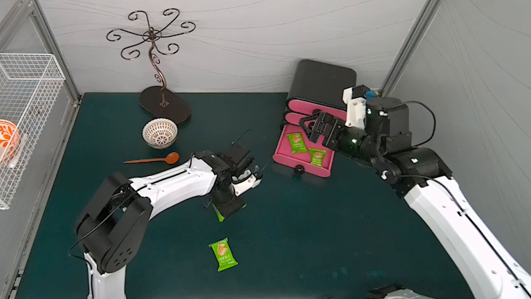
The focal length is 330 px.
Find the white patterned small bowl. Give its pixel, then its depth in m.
(159, 134), 1.104 m
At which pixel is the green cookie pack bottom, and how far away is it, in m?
(221, 250), 0.856 m
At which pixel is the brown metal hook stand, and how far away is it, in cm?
(163, 102), 119.1 cm
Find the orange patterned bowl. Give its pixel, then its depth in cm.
(2, 138), 68.6 cm
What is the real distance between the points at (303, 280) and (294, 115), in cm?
47.4
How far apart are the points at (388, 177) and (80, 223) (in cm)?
50.0
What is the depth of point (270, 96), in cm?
122.4
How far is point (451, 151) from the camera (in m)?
0.813
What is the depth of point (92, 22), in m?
1.024
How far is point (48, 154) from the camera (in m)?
1.116
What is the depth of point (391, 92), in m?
1.248
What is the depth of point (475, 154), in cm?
80.4
